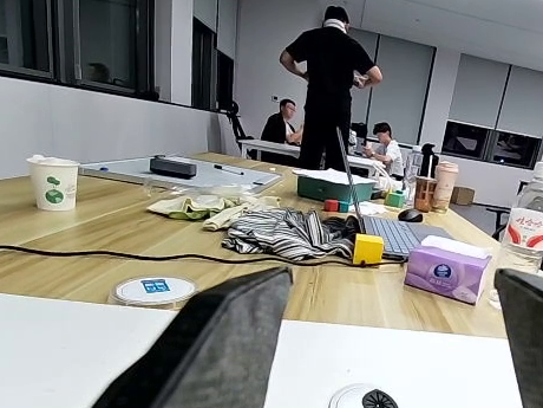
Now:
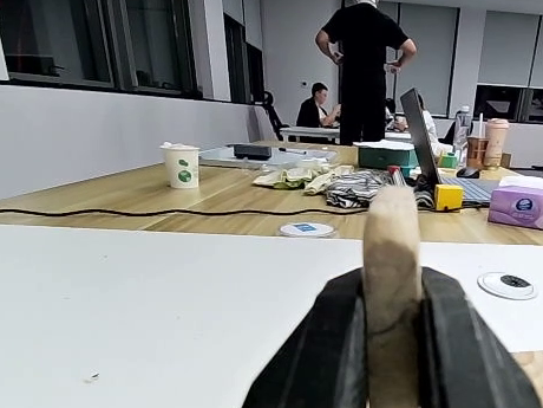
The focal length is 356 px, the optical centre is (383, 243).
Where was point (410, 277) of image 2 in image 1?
moved
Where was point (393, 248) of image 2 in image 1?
moved
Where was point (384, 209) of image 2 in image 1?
moved
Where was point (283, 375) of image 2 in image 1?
on the gripper
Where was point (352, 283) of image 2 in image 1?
on the gripper
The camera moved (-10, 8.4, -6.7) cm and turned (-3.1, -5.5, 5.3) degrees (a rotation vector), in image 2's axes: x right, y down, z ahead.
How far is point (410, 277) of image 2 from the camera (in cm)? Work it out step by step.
Same point in image 1: it moved, so can't triangulate
Depth by eye ≈ 7.1 cm
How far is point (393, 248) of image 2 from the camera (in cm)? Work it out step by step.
Same point in image 1: it moved, so can't triangulate
Depth by eye ≈ 7.0 cm
